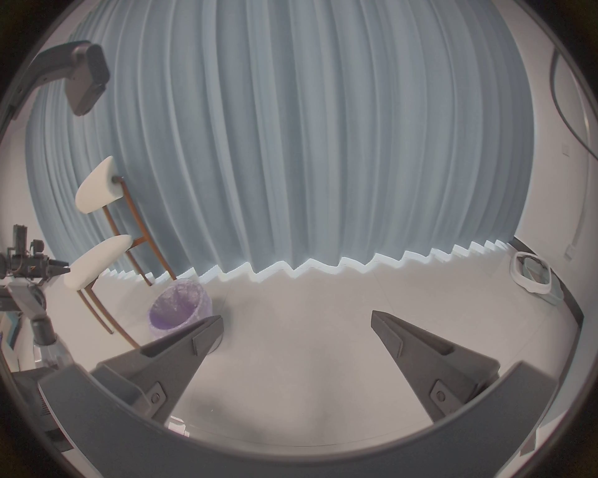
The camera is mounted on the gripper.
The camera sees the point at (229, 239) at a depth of 32.7 inches.
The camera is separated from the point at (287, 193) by 25.3 inches.
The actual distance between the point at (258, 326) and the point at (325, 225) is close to 21.8 inches.
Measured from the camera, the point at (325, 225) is 30.6 inches away.
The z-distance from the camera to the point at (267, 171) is 26.4 inches.
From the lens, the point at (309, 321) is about 24.8 inches away.
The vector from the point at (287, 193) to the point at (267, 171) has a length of 5.7 inches.
